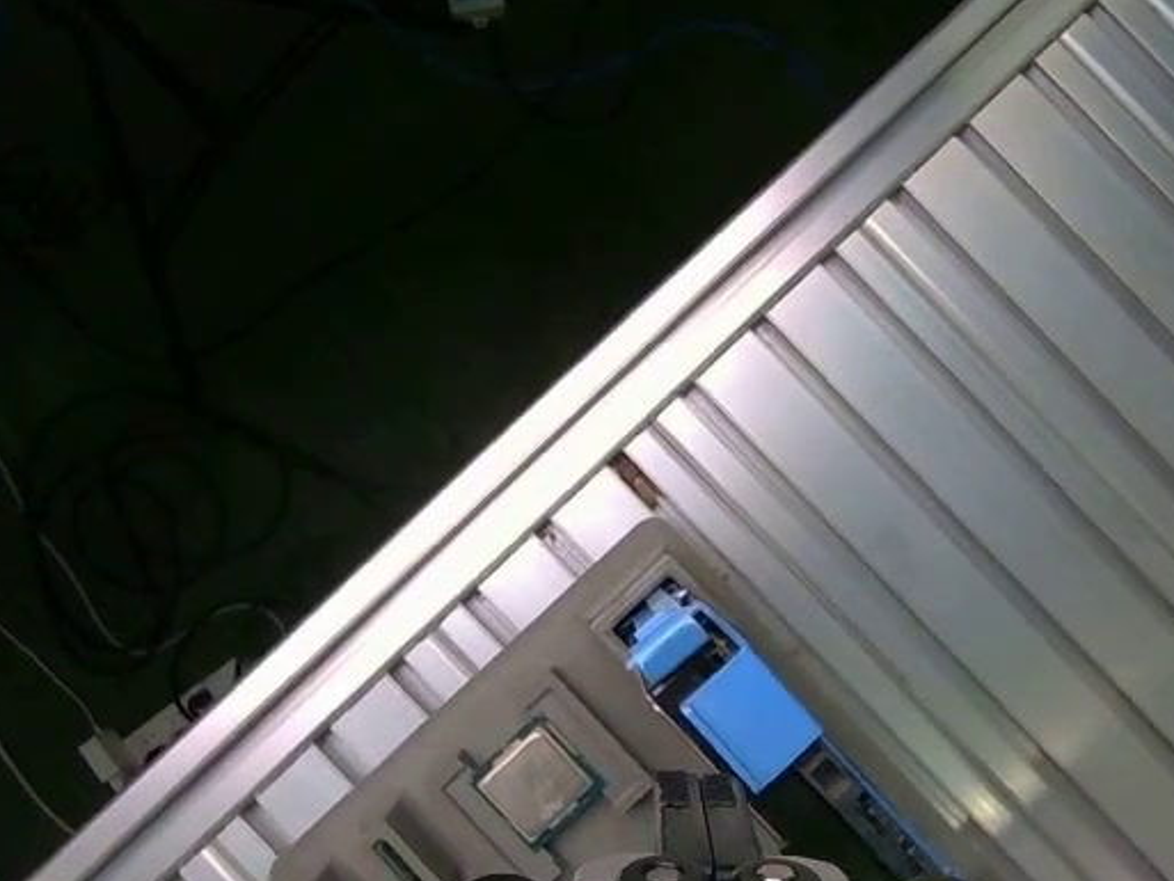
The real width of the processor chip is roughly 3.5 cm.
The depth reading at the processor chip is 33.6 cm.
